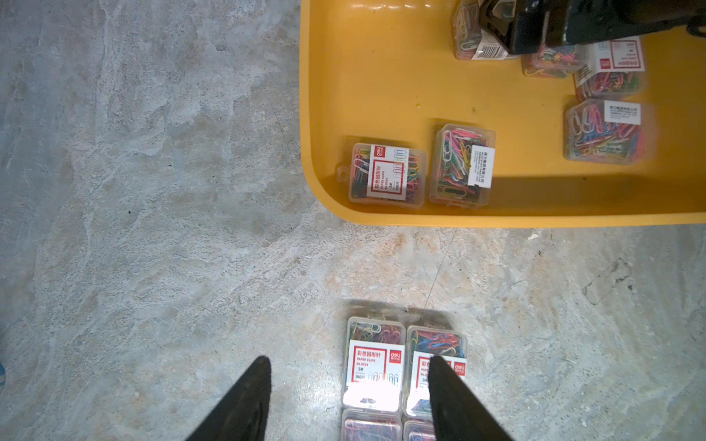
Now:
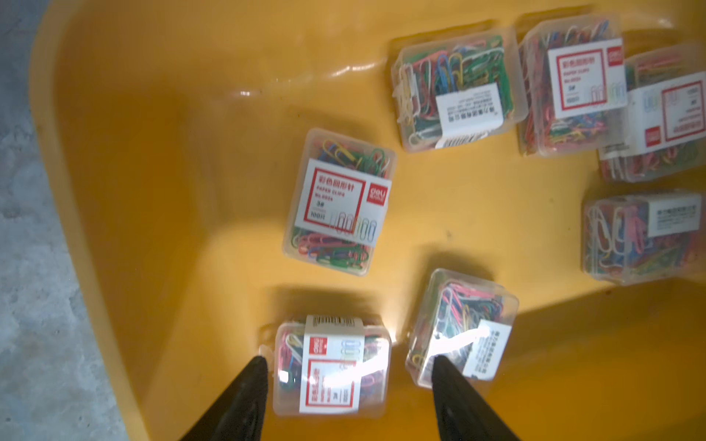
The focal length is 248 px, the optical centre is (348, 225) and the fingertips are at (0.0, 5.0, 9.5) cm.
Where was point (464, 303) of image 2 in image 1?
[461, 140]
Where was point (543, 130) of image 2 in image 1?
[537, 55]
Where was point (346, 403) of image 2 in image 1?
[397, 192]
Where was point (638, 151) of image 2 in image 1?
[596, 71]
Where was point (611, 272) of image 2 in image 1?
[583, 151]
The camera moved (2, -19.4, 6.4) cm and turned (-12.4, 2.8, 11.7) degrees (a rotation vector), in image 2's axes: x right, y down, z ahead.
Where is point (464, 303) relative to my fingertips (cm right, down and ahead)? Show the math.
Match in image 1: (461, 140)
Lens distortion: small
With the camera's turn undone = (461, 140) rotated by (12.4, -2.8, -11.7) degrees = (432, 54)
Shift in y = 54 - 303 = -249 px
Pixels from centre = 54 - 225 = -171 px
Depth = (focal length × move down - pixels from centre × move ahead) / shift = (248 × (-19.4) - (-171) × 6.4) / (-249) = (-4811.2 - (-1094.4)) / (-249) = -3716.8 / (-249) = 14.9 cm
Right of the camera ≈ 7.0 cm
Down from the camera ≈ 4.4 cm
Offset = (right, down, depth) - fingertips = (7.0, 4.4, 14.9) - (0.0, 5.0, 9.5) = (7.0, -0.6, 5.4) cm
Is that point where the fingertips would close? no
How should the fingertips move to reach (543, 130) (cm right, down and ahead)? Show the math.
Match in image 1: (537, 55)
Lens distortion: small
With the camera's turn undone = (537, 55) rotated by (12.4, -2.8, -11.7) degrees = (507, -74)
Shift in y = -74 - 130 = -204 px
Pixels from centre = -74 - 225 = -299 px
Depth = (focal length × move down - pixels from centre × move ahead) / shift = (248 × (-19.4) - (-299) × 6.4) / (-204) = (-4811.2 - (-1913.6)) / (-204) = -2897.6 / (-204) = 14.2 cm
Right of the camera ≈ 11.2 cm
Down from the camera ≈ -5.1 cm
Offset = (right, down, depth) - fingertips = (11.2, -5.1, 14.2) - (0.0, 5.0, 9.5) = (11.2, -10.1, 4.7) cm
Is that point where the fingertips would close? no
